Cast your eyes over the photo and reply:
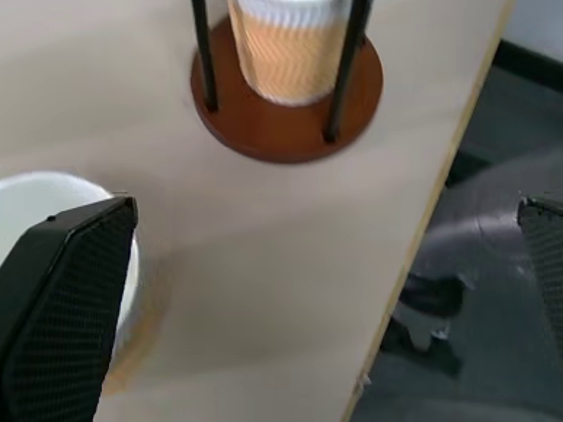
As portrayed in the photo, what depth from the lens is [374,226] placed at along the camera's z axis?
0.294 meters

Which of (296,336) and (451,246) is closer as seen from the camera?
(296,336)

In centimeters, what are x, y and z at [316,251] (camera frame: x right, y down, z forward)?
(1.7, 2.0, 28.8)

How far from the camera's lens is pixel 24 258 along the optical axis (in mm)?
74

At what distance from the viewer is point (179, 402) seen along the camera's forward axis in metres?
0.261

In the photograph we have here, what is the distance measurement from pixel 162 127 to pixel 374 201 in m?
0.120

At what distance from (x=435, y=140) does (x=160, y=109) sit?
15.1 cm

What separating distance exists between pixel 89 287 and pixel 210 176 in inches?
8.64

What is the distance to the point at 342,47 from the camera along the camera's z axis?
241mm

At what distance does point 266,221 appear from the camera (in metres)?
0.292

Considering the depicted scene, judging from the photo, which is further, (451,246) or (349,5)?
(451,246)

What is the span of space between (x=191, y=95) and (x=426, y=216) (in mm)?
143

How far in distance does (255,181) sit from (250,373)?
95 mm

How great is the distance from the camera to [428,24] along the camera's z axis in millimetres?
339

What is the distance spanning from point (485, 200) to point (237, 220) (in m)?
0.319

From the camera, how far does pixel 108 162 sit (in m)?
0.300

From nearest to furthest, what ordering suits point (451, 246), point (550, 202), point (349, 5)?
point (550, 202) → point (349, 5) → point (451, 246)

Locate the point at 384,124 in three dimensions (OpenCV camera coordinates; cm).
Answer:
(5.6, -4.8, 31.3)

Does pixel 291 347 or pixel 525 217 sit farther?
pixel 291 347

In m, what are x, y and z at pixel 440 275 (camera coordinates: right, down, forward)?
(0.178, 0.072, 0.656)

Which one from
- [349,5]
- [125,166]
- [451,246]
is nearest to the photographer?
[349,5]

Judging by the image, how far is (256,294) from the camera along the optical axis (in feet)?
0.918

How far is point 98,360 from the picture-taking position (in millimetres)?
86
